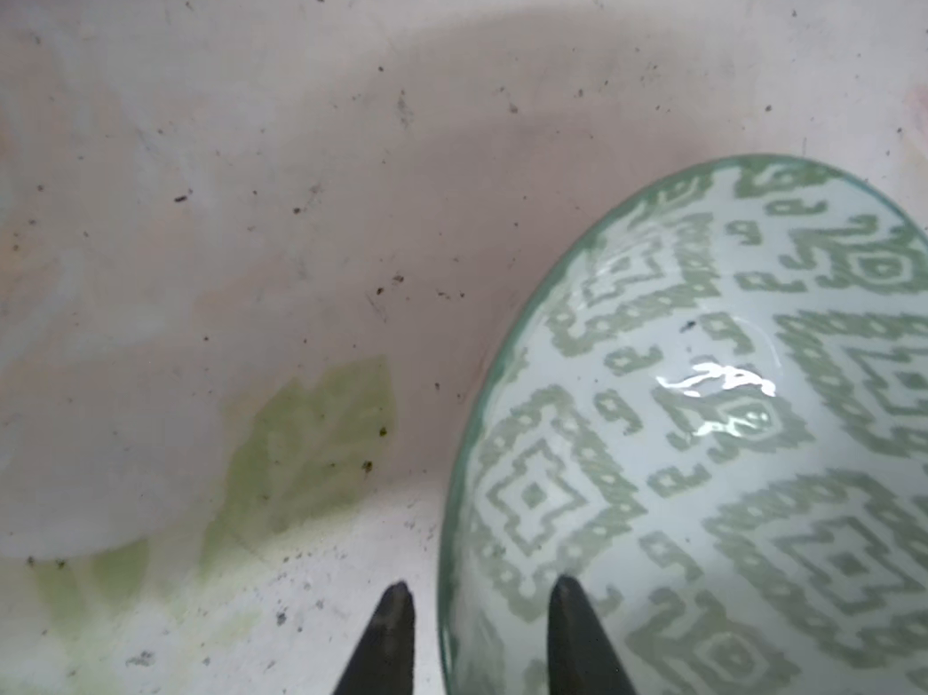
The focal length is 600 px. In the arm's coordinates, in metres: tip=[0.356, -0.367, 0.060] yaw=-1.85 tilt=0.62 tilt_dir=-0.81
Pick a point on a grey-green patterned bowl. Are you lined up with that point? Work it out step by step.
Grey-green patterned bowl: at (760, 467)
Going straight down, the gripper lands at: (411, 530)
Error right in the image ~ 0.078 m
Error up in the image ~ 0.012 m
Image right, in the arm's axes = (cos(yaw), sin(yaw)) = (cos(-1.85), sin(-1.85)) = (-0.276, -0.961)
Image up, in the arm's axes = (-sin(yaw), cos(yaw)) = (0.961, -0.276)
Move = error right * image right + error up * image up = 0.078 * (-0.276, -0.961) + 0.012 * (0.961, -0.276) = (-0.010, -0.078) m
New position = tip + move = (0.356, -0.367) + (-0.010, -0.078) = (0.346, -0.445) m
Distance to move = sqrt((-0.010)**2 + (-0.078)**2) = 0.079 m
Lined up (within 0.02 m)? 0.079 >= 0.02, so no
